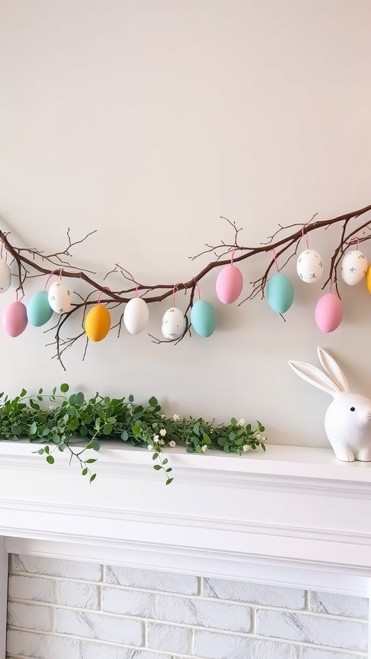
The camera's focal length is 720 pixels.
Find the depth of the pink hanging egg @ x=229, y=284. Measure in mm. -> 1010 millimeters
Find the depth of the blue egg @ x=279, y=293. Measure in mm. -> 999 millimeters
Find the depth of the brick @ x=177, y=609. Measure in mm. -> 1103 millimeters
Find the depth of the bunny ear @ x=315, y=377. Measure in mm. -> 1011 millimeters
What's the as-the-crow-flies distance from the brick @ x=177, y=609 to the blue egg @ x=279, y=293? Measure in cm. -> 51.4 centimeters
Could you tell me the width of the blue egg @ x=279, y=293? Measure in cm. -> 3.9 centimeters
